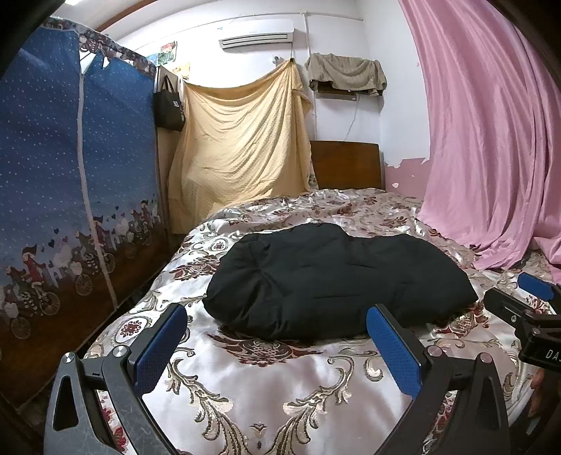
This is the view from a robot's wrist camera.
Of the floral satin bedspread seen at 252,382 and the puffy black quilted garment seen at 337,280, the lower depth value goes to the floral satin bedspread.
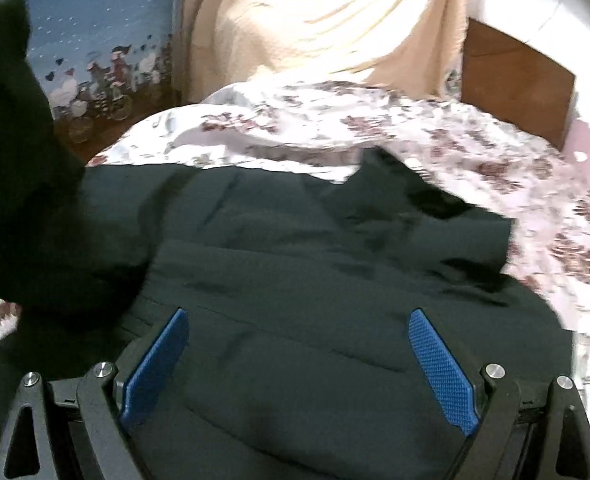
Of the large black jacket seen at 322,269 and the spot at pixel 305,80, the lower depth value goes to the large black jacket seen at 322,269.
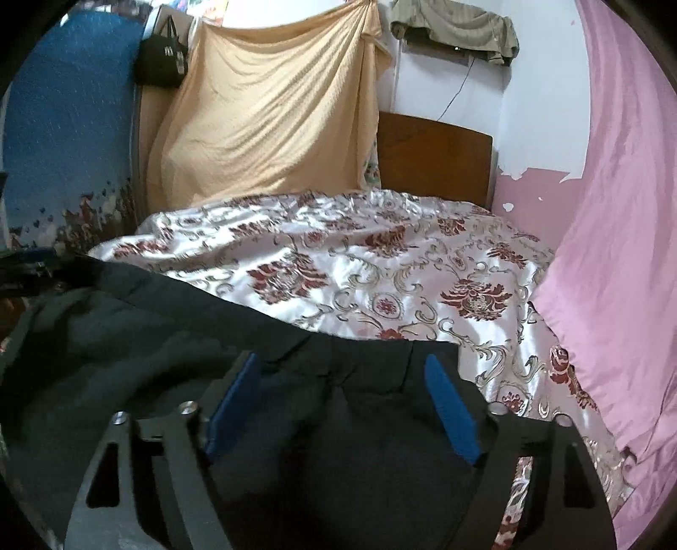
Of the spot at pixel 506,360 and the spot at pixel 462,220, the lower depth value goes to the spot at pixel 506,360.
